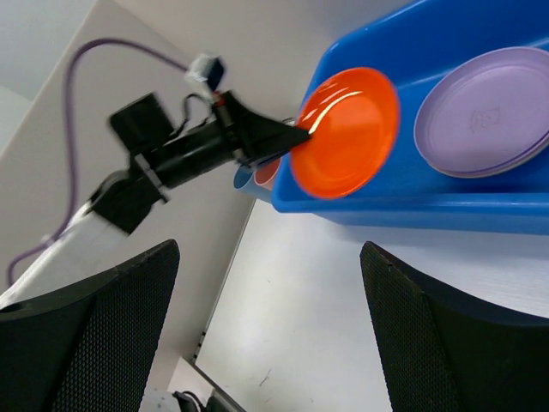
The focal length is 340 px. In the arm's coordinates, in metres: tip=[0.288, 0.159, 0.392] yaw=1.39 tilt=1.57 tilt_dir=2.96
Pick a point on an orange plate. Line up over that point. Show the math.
Orange plate: at (352, 115)
Where the gripper would land: (543, 382)
Gap right in the picture ≈ -0.018 m
Gap up in the picture ≈ 0.242 m
Picture right, in the arm's axes = (cos(yaw), sin(yaw)) = (cos(1.39), sin(1.39)) = (0.180, 0.984)
Picture up, in the arm's axes = (-sin(yaw), cos(yaw)) = (-0.984, 0.180)
Move = gap right × picture right + gap up × picture up = -0.018 × (0.180, 0.984) + 0.242 × (-0.984, 0.180) = (-0.241, 0.026) m
New position = tip + move = (0.288, 0.159) + (-0.241, 0.026) = (0.047, 0.185) m
Length of the move = √((-0.241)² + 0.026²) = 0.242 m
Lined up before moving (within 0.02 m)? 0.242 ≥ 0.02, so no
